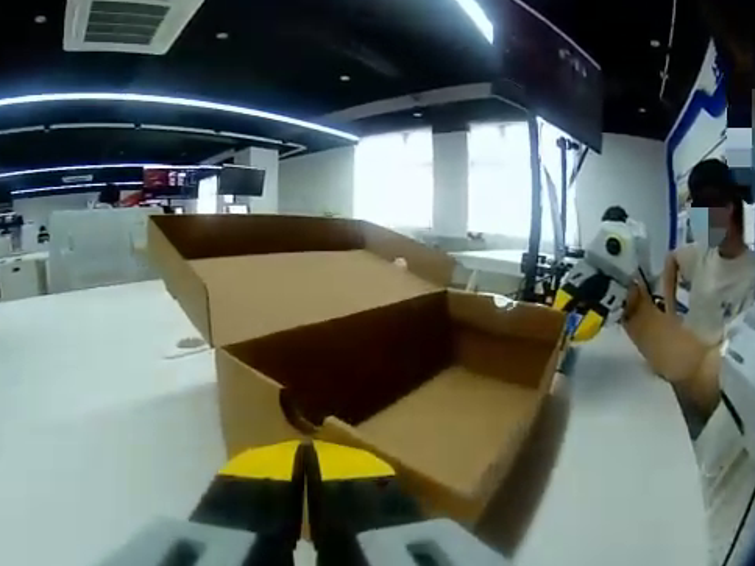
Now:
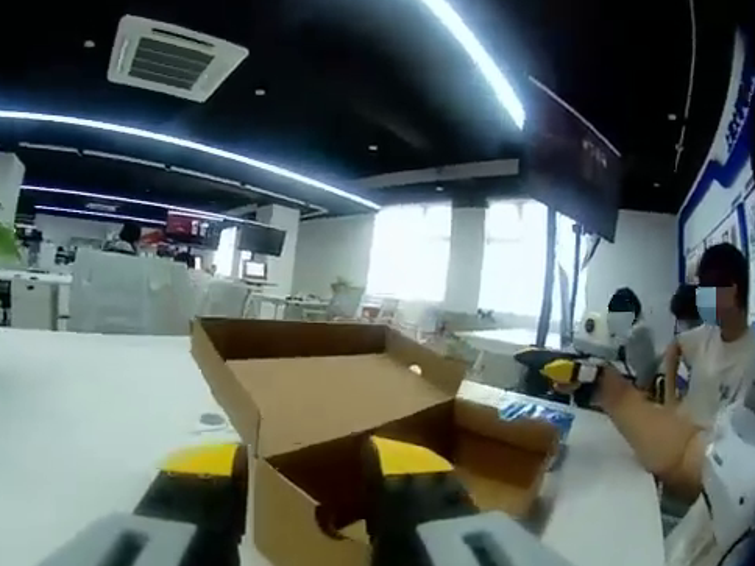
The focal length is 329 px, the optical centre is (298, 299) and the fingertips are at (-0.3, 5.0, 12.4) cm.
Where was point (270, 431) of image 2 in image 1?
[228, 319]
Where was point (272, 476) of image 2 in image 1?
[230, 363]
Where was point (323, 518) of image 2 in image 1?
[288, 403]
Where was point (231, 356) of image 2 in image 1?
[193, 255]
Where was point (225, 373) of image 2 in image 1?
[183, 270]
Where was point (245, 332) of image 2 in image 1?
[206, 229]
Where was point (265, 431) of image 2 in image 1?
[220, 317]
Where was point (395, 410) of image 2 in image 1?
[379, 299]
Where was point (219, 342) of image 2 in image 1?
[177, 240]
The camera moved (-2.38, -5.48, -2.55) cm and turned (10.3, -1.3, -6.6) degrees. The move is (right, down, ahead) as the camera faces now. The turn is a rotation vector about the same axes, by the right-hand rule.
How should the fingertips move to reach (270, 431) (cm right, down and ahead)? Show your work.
In image 1: (228, 319)
Lens distortion: too large to triangulate
Depth ≈ 23.5 cm
Right of the camera ≈ -2.1 cm
Down from the camera ≈ 10.0 cm
Offset = (right, down, depth) − fingertips = (-2.1, 10.0, 23.5) − (-0.3, 5.0, 12.4) = (-1.8, 5.0, 11.1) cm
If I closed now, would that point be between the fingertips? no
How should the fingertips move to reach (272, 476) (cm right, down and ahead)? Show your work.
In image 1: (230, 363)
Lens distortion: too large to triangulate
Depth ≈ 18.7 cm
Right of the camera ≈ -1.7 cm
Down from the camera ≈ 11.2 cm
Offset = (right, down, depth) − fingertips = (-1.7, 11.2, 18.7) − (-0.3, 5.0, 12.4) = (-1.4, 6.2, 6.3) cm
If I closed now, would that point be between the fingertips? no
